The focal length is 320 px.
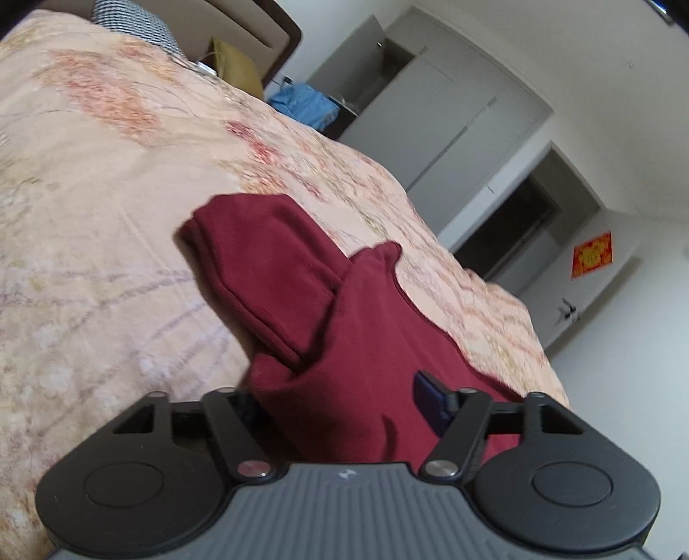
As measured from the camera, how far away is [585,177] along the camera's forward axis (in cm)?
232.2

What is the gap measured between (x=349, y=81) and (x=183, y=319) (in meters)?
3.520

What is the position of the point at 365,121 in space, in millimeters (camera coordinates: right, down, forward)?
(138, -1699, 2728)

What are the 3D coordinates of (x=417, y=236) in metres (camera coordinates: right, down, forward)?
(0.246, -0.231, 1.143)

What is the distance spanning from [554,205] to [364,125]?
9.287 ft

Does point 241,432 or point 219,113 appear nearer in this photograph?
point 241,432

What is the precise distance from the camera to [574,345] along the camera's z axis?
2.201 m

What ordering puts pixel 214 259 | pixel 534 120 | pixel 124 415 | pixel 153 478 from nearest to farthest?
pixel 153 478 < pixel 124 415 < pixel 214 259 < pixel 534 120

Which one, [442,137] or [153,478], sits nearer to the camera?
[153,478]

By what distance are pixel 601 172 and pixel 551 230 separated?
59.43 inches

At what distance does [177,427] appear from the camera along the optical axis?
80 mm

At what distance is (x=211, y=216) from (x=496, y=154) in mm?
3055

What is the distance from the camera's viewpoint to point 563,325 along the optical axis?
2.026m

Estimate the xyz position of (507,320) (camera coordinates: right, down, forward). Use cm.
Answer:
(62.6, 8.4, 117.1)

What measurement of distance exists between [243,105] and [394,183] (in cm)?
106.3

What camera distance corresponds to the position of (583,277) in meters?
2.115

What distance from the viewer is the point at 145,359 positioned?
0.339 feet

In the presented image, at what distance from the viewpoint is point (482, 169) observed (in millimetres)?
2601

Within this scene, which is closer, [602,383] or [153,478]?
[153,478]

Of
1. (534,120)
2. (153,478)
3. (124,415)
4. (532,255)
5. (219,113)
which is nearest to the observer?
(153,478)

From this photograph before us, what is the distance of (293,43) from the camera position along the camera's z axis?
159.7 centimetres

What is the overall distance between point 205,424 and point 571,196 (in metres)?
4.056

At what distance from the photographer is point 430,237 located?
1.438 meters
